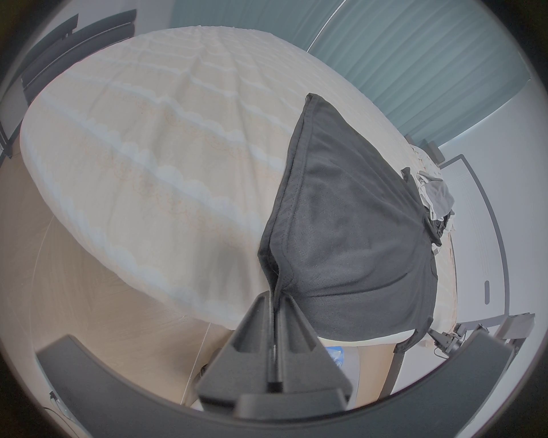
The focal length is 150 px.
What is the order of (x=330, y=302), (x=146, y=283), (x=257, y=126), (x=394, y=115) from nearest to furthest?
(x=146, y=283) < (x=330, y=302) < (x=257, y=126) < (x=394, y=115)

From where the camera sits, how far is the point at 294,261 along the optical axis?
0.414ft

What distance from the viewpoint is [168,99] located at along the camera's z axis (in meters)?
0.127

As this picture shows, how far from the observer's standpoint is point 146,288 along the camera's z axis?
0.294 ft

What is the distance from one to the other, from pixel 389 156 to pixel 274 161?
1.617 feet

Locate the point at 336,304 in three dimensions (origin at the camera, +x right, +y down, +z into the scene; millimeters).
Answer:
(67, 92, 139)

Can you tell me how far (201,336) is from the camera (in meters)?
0.389

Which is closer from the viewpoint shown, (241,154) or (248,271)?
(248,271)

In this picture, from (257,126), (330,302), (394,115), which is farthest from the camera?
(394,115)

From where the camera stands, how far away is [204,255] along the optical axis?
0.347 ft

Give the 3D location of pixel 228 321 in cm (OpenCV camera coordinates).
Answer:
(-3.9, 8.7, 10.8)

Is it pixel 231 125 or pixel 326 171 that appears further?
pixel 326 171

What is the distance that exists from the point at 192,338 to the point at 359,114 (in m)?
0.986

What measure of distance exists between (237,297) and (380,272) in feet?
0.648

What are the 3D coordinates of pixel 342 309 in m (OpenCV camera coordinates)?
(0.076, 0.101, 0.141)

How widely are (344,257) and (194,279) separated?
0.148 m

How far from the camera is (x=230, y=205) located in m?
0.125

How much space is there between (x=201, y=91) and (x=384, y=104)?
5.712 feet

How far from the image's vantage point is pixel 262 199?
0.140m

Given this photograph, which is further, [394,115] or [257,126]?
[394,115]

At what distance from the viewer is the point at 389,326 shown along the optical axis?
167 millimetres

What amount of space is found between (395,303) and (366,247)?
0.132 metres

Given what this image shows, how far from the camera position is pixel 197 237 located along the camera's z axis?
4.21 inches
